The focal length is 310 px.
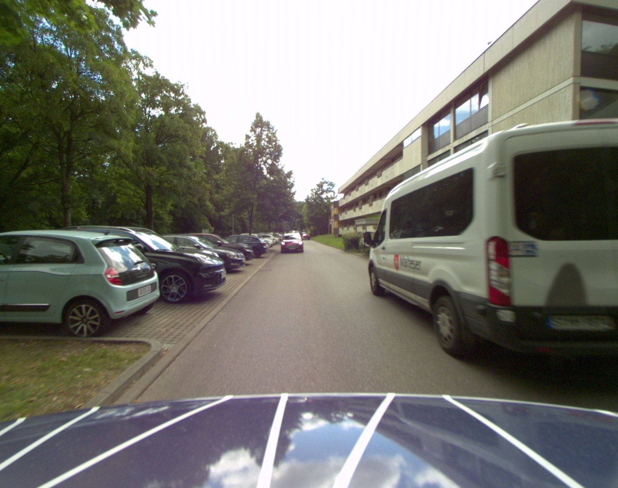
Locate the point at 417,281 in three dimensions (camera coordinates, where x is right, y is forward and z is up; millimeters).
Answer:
(1541, 4706, -538)

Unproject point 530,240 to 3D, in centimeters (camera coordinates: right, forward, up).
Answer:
(162, 247, 3)

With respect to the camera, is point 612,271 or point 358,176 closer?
point 612,271

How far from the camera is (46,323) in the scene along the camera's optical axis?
13.4ft

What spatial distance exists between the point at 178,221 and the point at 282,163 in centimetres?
2948

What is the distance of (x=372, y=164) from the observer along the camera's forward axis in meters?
37.0

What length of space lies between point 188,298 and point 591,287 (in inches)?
247

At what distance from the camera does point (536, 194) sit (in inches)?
95.4

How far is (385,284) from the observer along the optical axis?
6429 mm

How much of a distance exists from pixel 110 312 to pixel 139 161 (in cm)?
1863

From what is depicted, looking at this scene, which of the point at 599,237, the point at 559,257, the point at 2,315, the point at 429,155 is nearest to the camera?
the point at 599,237

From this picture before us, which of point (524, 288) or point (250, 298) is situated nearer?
point (524, 288)

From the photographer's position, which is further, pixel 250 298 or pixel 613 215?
pixel 250 298

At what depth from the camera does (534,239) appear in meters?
2.44

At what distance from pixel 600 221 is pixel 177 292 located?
6573 millimetres

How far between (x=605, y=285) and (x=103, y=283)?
5.27 m

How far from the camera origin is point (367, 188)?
131 feet

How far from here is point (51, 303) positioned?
161 inches

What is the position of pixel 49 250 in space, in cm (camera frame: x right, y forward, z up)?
(-374, 425, -9)

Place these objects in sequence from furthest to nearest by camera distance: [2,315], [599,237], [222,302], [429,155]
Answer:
1. [429,155]
2. [222,302]
3. [2,315]
4. [599,237]

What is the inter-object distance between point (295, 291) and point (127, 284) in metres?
4.95

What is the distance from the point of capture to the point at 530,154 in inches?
99.3

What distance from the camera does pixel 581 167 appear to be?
7.25 ft
